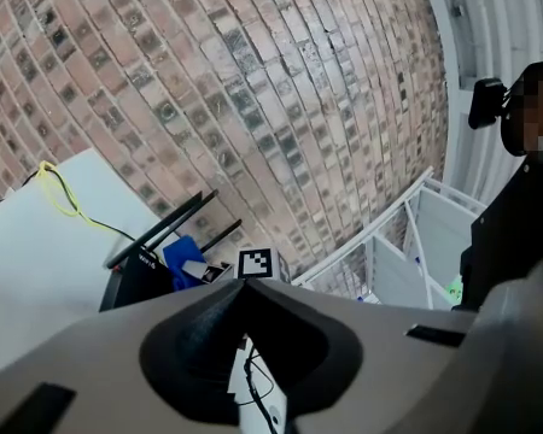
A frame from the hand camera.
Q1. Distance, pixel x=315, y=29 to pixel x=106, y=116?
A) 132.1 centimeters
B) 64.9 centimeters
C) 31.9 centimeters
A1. B

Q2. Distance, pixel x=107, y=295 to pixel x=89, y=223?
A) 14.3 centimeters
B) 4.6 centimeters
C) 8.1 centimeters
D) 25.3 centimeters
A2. A

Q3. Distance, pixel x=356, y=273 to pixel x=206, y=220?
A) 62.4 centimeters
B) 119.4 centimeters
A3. B

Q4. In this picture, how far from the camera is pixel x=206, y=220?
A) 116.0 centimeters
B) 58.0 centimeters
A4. B

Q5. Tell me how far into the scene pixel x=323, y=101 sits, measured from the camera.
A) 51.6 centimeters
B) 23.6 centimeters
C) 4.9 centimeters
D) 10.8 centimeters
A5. A

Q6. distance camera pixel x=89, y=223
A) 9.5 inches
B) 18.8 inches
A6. A

